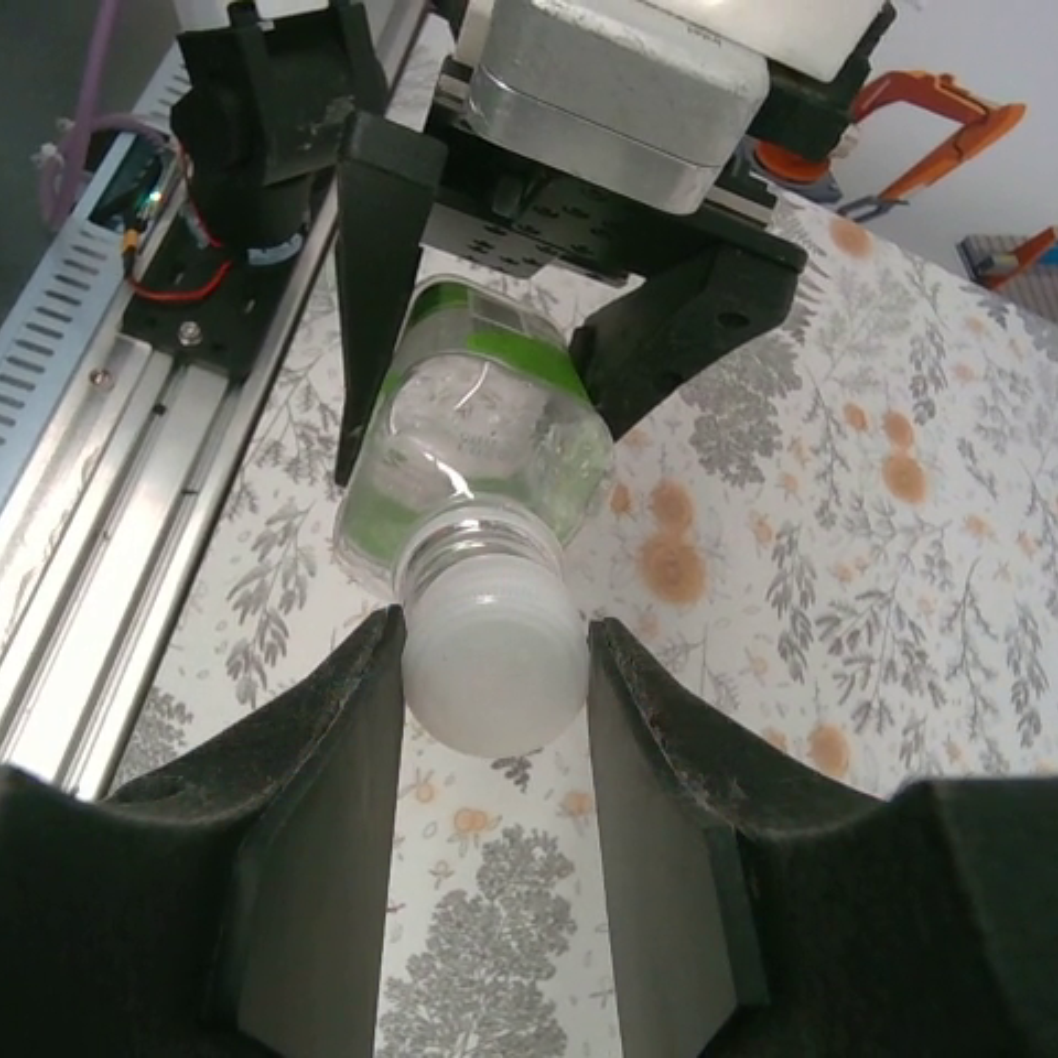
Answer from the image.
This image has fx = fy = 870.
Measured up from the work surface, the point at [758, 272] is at 30 cm.
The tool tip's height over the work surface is 29 cm.
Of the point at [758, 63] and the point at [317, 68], the point at [758, 63] is higher.
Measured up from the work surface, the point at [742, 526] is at 0 cm.
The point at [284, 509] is 0 cm above the work surface.
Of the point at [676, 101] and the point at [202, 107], the point at [202, 107] is lower.
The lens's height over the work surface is 43 cm.
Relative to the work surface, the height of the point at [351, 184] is 29 cm.
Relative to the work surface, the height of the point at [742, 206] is 31 cm.
